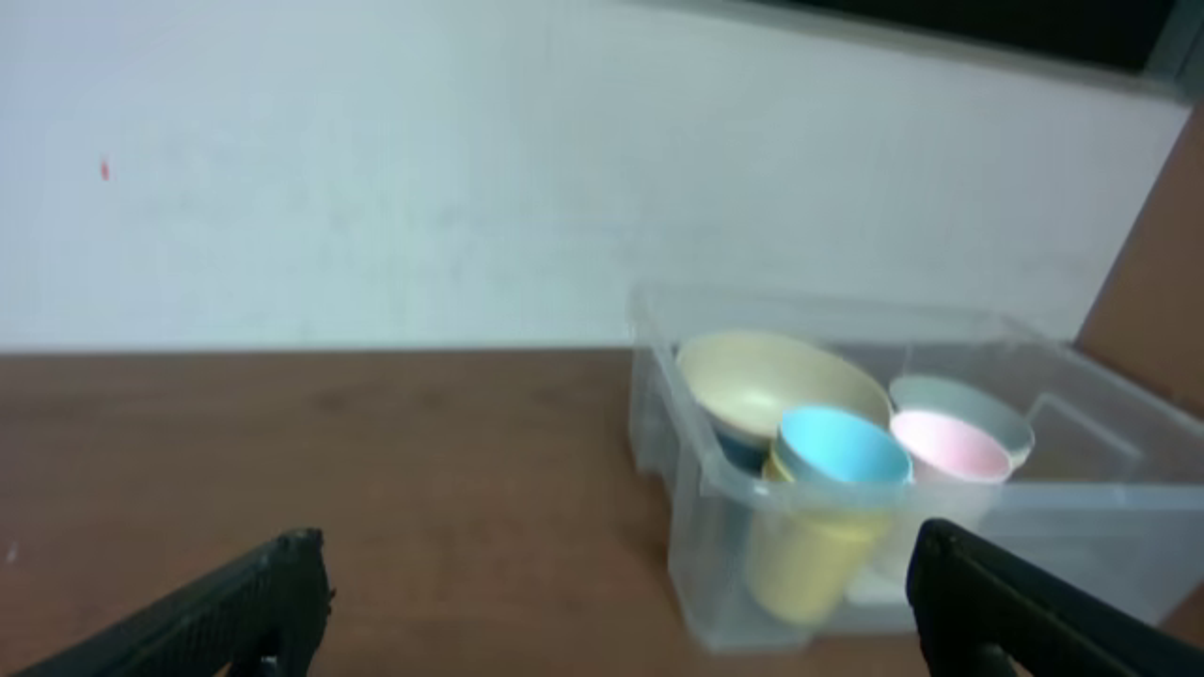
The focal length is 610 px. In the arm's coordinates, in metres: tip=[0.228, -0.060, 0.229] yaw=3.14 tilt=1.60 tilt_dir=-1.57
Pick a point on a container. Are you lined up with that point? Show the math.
Container: at (1097, 510)
Going straight down, the gripper lands: below the picture
Offset right in the picture ~ 0.291 m
Offset up in the picture ~ 0.188 m
Picture right, in the arm's axes = (cos(yaw), sin(yaw)) = (cos(3.14), sin(3.14)) = (-1.000, 0.002)
Picture up, in the arm's axes = (-sin(yaw), cos(yaw)) = (-0.002, -1.000)
Move = offset right * picture right + offset up * picture up = 0.291 * (-1.000, 0.002) + 0.188 * (-0.002, -1.000) = (-0.291, -0.187) m
New position = tip + move = (0.228, -0.060) + (-0.291, -0.187) = (-0.063, -0.247) m
Distance to move = sqrt((-0.291)**2 + (-0.187)**2) = 0.346 m
Lined up (within 0.02 m)? 0.346 >= 0.02, so no
